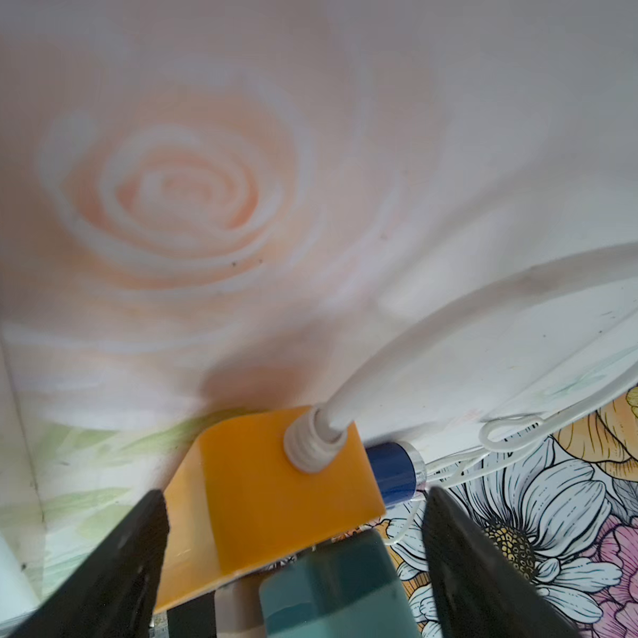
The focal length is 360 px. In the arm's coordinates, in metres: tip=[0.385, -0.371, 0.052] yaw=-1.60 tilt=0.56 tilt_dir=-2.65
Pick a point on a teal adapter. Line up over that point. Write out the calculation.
Teal adapter: at (330, 590)
Spot straight below the gripper: (290, 478)
Gap right in the picture ≈ 0.004 m
Gap up in the picture ≈ -0.018 m
Picture right, in the arm's axes = (cos(yaw), sin(yaw)) = (cos(-1.60), sin(-1.60)) = (-0.029, -1.000)
Picture up, in the arm's axes = (-sin(yaw), cos(yaw)) = (1.000, -0.029)
Move = gap right × picture right + gap up × picture up = 0.004 × (-0.029, -1.000) + (-0.018) × (1.000, -0.029) = (-0.018, -0.003) m
Target = tip + move = (0.385, -0.371) + (-0.018, -0.003) = (0.367, -0.374) m
Distance to move = √((-0.018)² + (-0.003)²) = 0.018 m
Lined up before the move (within 0.02 m)? 0.018 < 0.02, so yes
